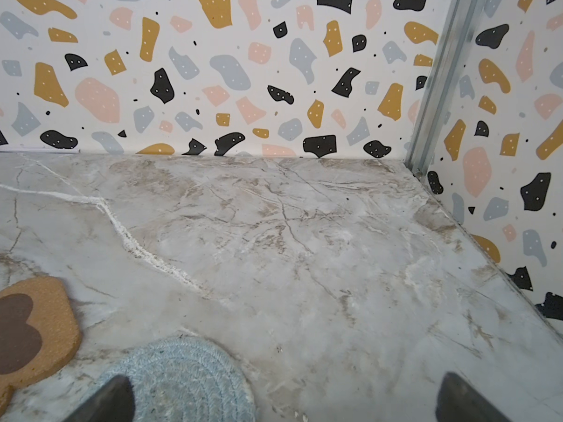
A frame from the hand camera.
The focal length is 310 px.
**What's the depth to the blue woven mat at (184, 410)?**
19 cm

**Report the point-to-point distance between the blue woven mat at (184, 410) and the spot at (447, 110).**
50 cm

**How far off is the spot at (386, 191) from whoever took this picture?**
42 cm

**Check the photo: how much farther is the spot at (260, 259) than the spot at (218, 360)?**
8 cm

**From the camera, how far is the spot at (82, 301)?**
25 cm

